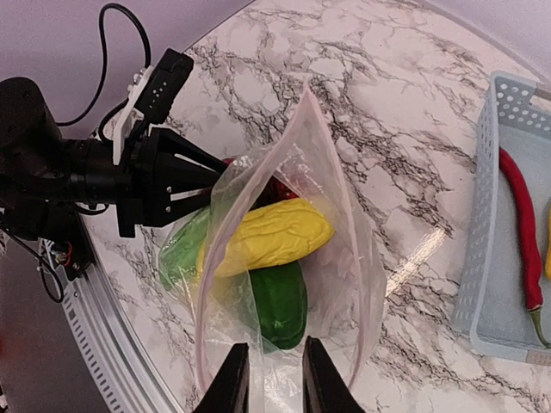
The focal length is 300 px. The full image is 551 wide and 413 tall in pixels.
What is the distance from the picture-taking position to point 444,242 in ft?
0.94

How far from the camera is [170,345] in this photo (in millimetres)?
335

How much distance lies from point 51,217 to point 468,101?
651 millimetres

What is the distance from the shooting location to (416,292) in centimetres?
28.1

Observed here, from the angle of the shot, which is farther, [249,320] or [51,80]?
[51,80]

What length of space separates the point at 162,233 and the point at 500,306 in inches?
17.06

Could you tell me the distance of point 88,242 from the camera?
42.7 cm

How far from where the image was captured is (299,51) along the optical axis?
0.43 meters

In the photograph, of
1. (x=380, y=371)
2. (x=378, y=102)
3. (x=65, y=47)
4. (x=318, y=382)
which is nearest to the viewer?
(x=318, y=382)

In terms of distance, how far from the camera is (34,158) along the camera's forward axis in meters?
0.16

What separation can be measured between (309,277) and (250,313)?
12.4 cm

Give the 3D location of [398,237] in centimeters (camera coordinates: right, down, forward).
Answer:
(14.3, 3.6, 30.6)

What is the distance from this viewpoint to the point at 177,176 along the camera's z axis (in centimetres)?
22.8

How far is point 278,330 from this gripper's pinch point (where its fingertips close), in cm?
13.6

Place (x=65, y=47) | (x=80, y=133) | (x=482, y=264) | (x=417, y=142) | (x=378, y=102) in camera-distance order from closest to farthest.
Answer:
(x=482, y=264), (x=417, y=142), (x=378, y=102), (x=65, y=47), (x=80, y=133)

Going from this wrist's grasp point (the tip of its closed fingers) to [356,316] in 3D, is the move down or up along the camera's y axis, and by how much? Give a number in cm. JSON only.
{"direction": "down", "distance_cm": 6.8}

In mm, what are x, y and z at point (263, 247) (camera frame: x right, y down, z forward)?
(-4, 33, 226)

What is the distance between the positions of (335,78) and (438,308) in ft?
1.08

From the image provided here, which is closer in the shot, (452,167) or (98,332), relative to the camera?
(452,167)

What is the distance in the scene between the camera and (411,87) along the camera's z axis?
14.09 inches

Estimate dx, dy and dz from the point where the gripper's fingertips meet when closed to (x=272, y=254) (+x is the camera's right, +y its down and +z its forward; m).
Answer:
(0.000, -0.013, 0.132)

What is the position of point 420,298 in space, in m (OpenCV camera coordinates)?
(0.162, 0.101, 0.278)

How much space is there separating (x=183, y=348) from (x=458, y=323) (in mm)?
312

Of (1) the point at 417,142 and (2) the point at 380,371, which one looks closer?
(2) the point at 380,371

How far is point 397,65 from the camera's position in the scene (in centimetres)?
37.5

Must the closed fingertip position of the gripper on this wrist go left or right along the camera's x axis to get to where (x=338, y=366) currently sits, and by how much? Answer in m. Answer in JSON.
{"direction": "right", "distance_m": 0.072}

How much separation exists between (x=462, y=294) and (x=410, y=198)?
0.409ft
